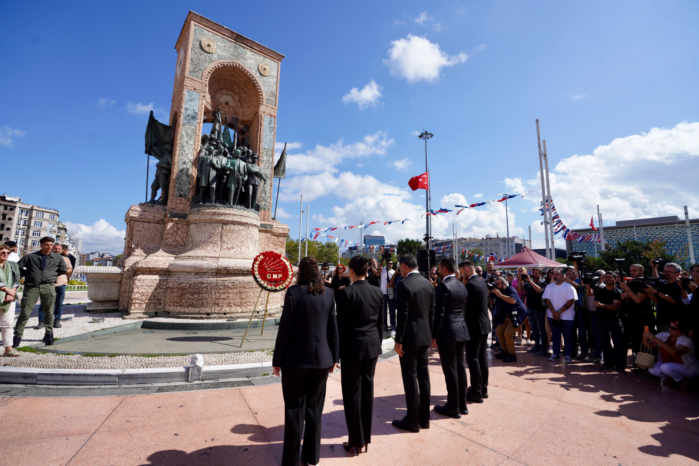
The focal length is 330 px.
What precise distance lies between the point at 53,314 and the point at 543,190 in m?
20.8

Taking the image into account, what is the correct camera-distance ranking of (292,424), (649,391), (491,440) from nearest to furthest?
(292,424) → (491,440) → (649,391)

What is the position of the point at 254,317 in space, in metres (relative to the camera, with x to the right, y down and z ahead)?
(-2.61, 2.30, 8.88)

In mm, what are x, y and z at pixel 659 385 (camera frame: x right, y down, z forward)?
(4582, 2252, 4812)

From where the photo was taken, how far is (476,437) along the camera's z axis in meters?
3.20

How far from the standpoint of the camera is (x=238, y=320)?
27.9 feet

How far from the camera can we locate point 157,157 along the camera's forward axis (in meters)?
11.1

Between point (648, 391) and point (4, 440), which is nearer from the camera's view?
point (4, 440)

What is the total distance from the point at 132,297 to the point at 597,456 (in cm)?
948

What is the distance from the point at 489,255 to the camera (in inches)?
1238

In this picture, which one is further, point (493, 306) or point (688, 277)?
point (493, 306)

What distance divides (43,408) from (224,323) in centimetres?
447

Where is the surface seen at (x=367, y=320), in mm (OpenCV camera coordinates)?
(173, 817, 3047)

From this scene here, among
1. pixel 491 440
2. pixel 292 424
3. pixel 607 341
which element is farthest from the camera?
pixel 607 341

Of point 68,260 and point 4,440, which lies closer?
point 4,440

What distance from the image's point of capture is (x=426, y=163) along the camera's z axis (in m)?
32.6

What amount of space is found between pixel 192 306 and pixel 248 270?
5.43 ft

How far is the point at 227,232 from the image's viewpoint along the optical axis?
31.4 feet

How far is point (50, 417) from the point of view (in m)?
3.32

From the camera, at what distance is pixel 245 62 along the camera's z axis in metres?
12.0

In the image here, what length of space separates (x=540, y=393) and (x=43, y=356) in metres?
7.33

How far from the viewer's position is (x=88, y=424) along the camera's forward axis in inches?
127

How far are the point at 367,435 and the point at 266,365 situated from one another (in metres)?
2.40
